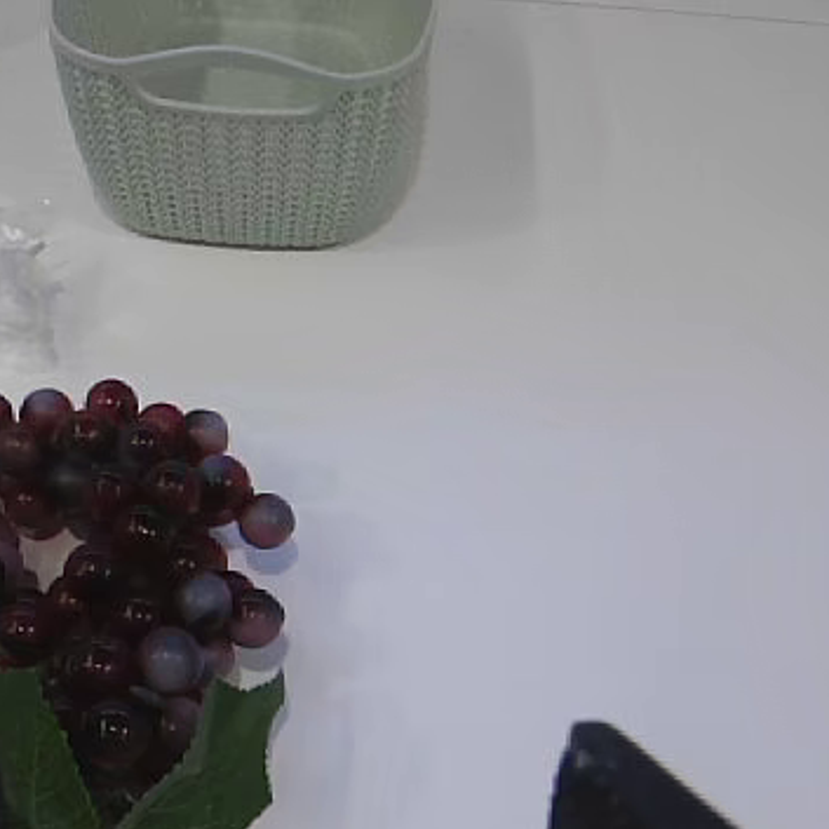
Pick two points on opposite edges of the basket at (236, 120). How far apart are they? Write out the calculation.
True size ≈ 14.7 cm
Edge pixels: (71, 123), (423, 123)
Size in the image = 423 - 71 = 352 px
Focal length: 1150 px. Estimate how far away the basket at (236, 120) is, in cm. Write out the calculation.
Distance from the camera = focal length · true size / size in the image = 1150 · 14.7 / 352 = 48.0 cm
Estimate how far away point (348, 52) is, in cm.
60.8
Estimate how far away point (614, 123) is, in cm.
57.1
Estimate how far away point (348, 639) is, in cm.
38.6
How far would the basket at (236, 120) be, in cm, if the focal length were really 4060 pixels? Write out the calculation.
Distance from the camera = focal length · true size / size in the image = 4060 · 14.7 / 352 = 169.6 cm
